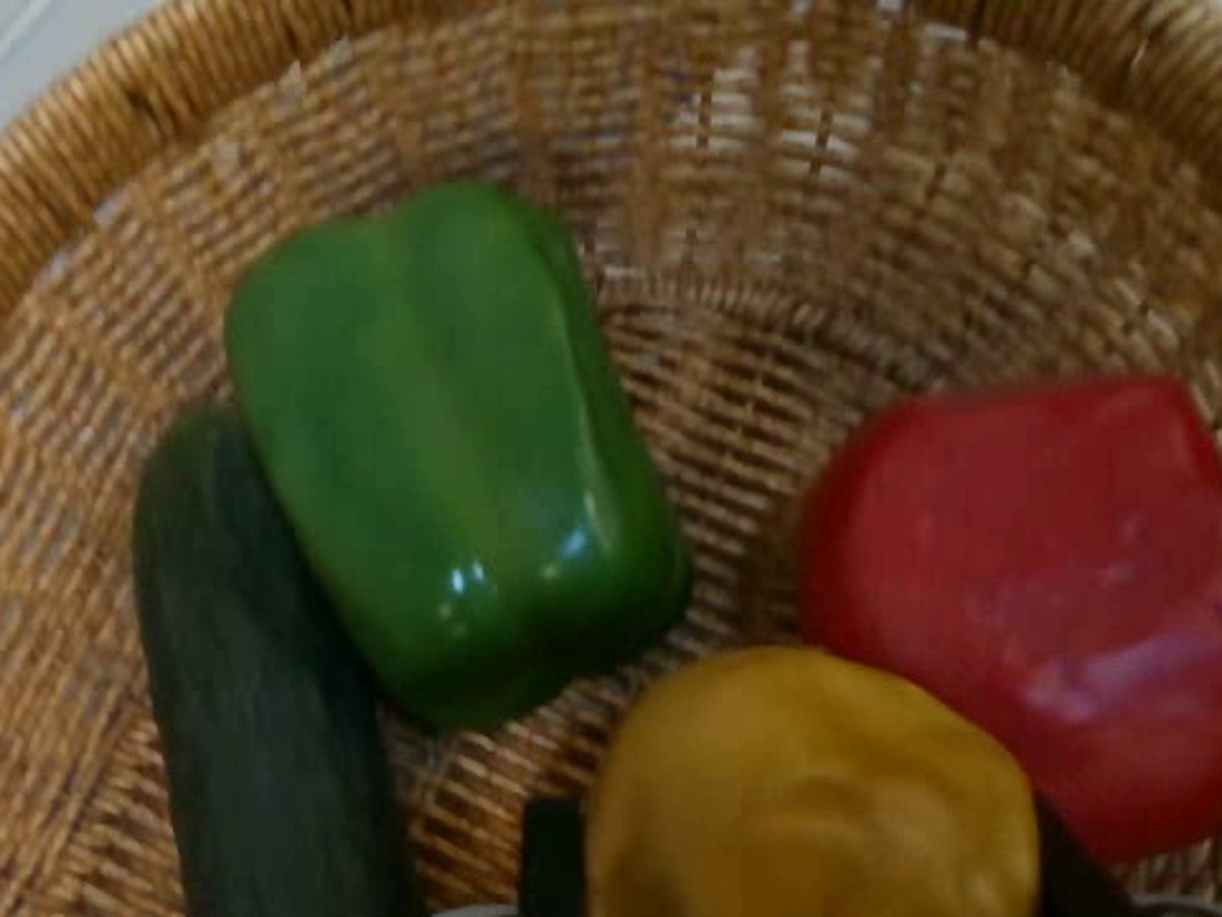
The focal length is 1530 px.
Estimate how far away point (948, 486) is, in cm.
23.5
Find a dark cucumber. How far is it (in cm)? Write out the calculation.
Position in the image: (285, 819)
Opposite edges: (158, 728), (374, 694)
Apparent size = √((374 − 158)² + (728 − 694)²) = 219 px
Real size ≈ 4.2 cm
Depth = focal length × real size / apparent size = 1530 × 4.2 / 219 = 29.3 cm
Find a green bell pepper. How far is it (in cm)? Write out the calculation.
Position in the image: (461, 468)
Opposite edges: (366, 220), (549, 696)
Apparent size = √((549 − 366)² + (696 − 220)²) = 510 px
Real size ≈ 9.5 cm
Depth = focal length × real size / apparent size = 1530 × 9.5 / 510 = 28.5 cm
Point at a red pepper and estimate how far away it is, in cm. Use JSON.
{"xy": [1042, 552], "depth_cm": 22.6}
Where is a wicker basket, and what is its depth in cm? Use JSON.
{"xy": [834, 204], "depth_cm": 30.5}
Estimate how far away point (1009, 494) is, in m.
0.23
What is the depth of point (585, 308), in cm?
27.5
